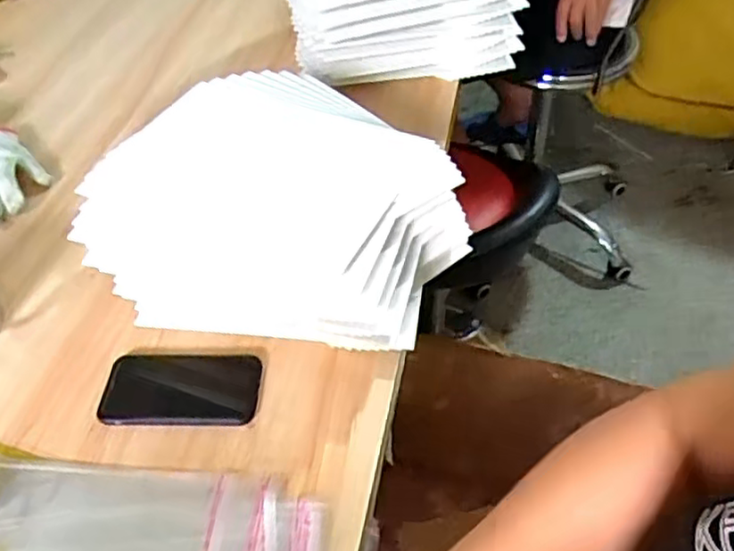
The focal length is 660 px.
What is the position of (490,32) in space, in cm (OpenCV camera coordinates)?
(17.5, -34.4, 92.6)

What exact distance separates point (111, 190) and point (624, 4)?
109.8 centimetres

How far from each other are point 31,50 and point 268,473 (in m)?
0.866

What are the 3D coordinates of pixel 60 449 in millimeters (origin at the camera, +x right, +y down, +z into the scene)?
(-281, 159, 609)

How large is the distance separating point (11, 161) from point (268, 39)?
1.514ft

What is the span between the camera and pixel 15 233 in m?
0.780

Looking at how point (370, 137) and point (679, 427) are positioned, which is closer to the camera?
point (679, 427)

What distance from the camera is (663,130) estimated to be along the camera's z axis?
2.087 meters

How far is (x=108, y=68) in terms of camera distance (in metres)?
1.125

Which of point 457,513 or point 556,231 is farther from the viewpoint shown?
point 556,231

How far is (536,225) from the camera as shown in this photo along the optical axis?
3.631ft

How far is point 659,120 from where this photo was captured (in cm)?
207.1

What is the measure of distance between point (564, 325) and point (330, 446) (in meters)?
1.194

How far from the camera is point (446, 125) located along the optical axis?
1.104m

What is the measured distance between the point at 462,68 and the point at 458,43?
5.0 centimetres

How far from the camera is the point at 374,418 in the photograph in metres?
0.626

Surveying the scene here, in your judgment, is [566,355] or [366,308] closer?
[366,308]

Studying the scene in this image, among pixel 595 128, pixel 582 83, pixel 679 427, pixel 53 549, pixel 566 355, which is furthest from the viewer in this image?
pixel 595 128

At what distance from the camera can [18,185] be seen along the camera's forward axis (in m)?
0.795

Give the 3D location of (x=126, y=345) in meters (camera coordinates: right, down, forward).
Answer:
(-0.244, 0.071, 0.669)

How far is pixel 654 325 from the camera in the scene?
5.515 feet

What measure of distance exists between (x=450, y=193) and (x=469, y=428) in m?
0.628

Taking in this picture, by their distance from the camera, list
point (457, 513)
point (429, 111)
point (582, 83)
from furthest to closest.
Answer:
point (582, 83) → point (457, 513) → point (429, 111)
